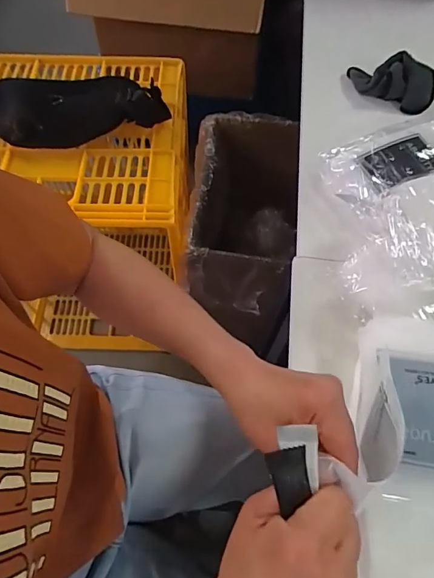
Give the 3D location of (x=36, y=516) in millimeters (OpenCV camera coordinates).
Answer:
(-147, 186, 344)

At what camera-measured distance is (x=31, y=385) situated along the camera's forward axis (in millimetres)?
321

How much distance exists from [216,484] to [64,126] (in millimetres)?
617

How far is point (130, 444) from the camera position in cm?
53.7

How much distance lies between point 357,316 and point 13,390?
0.366 metres

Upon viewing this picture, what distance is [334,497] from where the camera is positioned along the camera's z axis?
0.257m

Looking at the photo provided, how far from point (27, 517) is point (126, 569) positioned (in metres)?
0.255

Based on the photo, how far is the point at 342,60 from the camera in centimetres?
90.2

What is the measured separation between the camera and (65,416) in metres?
0.391

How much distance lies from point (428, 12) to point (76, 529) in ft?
3.405

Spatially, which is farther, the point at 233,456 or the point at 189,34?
the point at 189,34

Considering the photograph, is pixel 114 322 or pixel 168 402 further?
pixel 168 402

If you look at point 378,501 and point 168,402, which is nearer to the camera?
point 378,501

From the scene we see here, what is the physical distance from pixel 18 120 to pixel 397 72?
2.031ft

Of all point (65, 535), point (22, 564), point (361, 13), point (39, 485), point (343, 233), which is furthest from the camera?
point (361, 13)

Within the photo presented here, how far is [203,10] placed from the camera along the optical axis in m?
1.196

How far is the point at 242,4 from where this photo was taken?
1.149m

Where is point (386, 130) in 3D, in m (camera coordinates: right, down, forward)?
(0.239, -0.223, 0.581)

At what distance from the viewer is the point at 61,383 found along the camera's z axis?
371mm

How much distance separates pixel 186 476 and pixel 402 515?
0.269 metres

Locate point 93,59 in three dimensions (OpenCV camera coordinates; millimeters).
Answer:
(-243, -452, 800)

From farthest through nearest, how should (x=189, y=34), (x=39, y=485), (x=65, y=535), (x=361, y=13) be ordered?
(x=189, y=34), (x=361, y=13), (x=65, y=535), (x=39, y=485)

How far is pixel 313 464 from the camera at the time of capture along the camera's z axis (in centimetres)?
26.3
